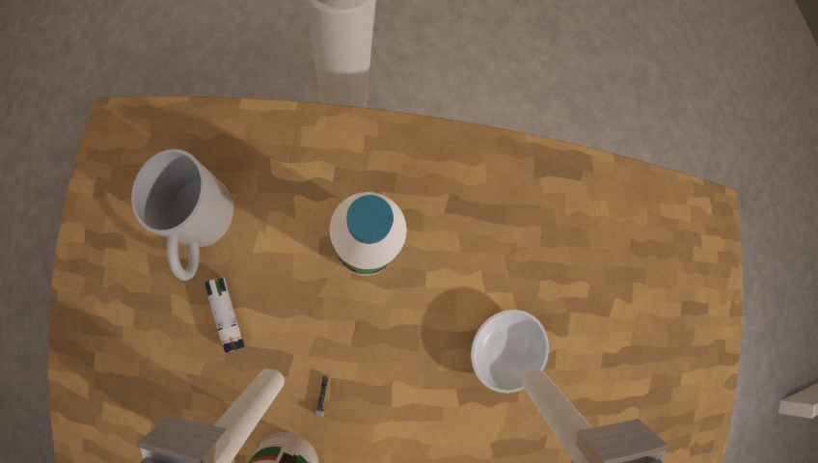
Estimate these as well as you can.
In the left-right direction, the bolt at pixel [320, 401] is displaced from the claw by 8.0 centimeters to the left.
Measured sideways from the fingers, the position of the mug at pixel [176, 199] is 24.1 centimeters to the left.
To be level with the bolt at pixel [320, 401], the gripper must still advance 18.5 centimeters.
